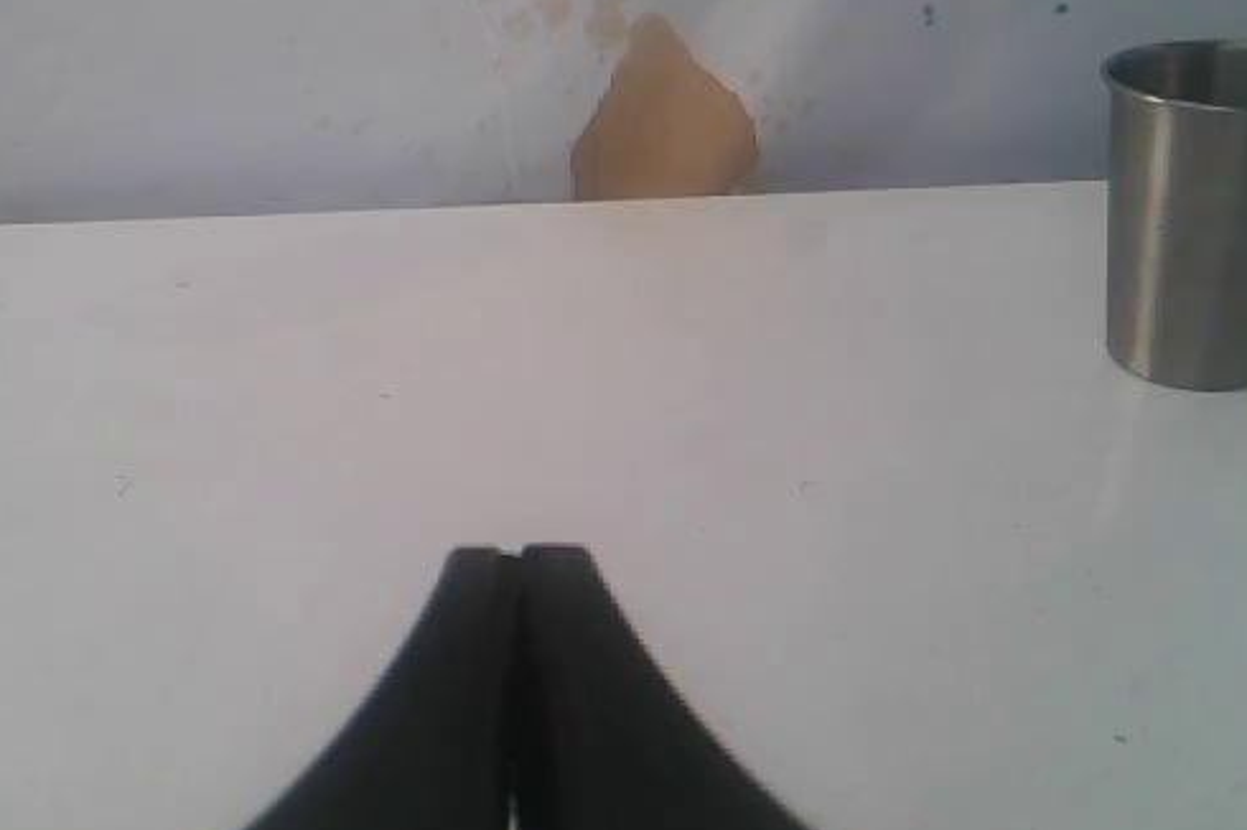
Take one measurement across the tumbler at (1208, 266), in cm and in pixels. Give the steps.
Real span ≈ 14.3 cm
Endpoints: (1208, 42), (1208, 390)
Apparent span = 390 - 42 = 348 px
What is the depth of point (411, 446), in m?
0.50
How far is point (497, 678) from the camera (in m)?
0.09
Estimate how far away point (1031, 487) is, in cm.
44.5
